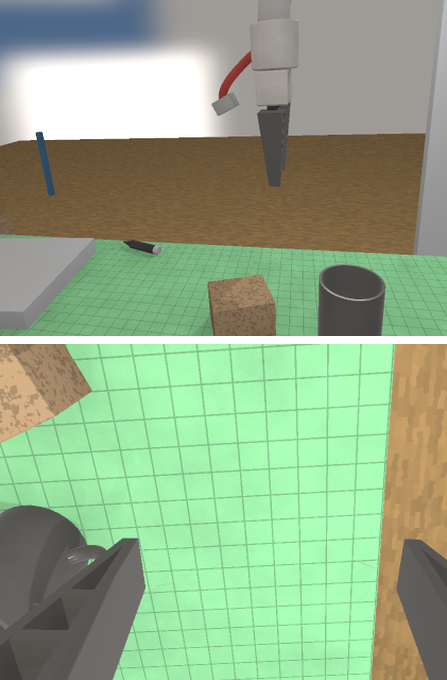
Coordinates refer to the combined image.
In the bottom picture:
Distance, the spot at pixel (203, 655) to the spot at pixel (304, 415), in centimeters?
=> 22.5 cm
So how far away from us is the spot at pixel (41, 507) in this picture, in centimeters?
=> 33.7 cm
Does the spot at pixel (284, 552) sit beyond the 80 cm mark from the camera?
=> no
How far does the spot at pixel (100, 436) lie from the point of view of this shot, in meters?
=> 0.309 m
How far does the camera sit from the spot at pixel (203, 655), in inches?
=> 15.6 in
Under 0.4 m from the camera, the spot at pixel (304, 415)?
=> yes
